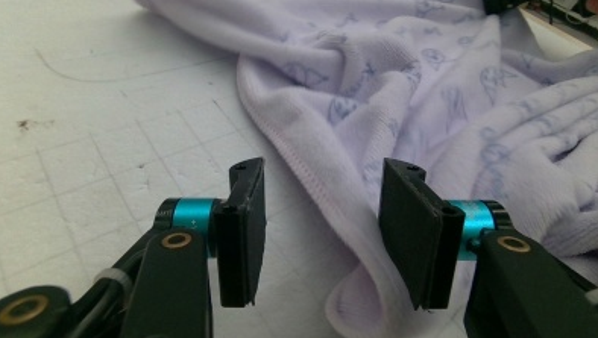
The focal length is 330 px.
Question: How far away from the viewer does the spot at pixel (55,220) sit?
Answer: approximately 11.2 cm

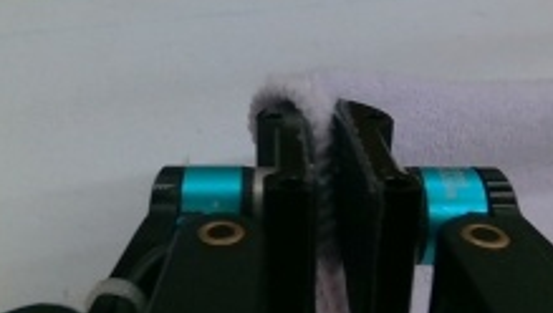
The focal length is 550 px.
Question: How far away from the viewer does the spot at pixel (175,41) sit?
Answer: approximately 20.2 cm

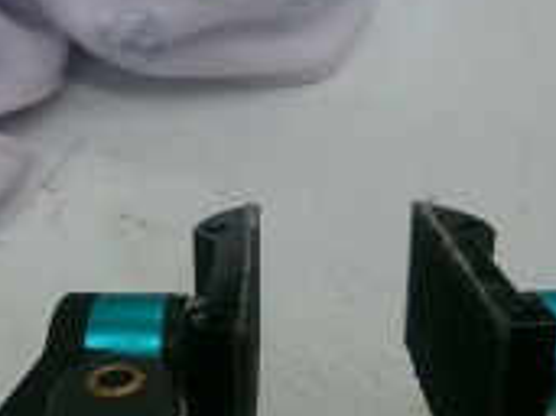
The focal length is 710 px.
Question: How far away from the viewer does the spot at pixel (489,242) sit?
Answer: approximately 9.3 cm

